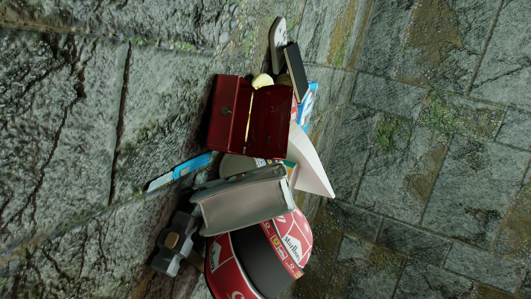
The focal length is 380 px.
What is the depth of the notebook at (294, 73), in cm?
106.7
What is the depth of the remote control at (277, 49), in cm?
100.6
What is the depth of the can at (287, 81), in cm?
113.6
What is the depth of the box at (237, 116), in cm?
78.6
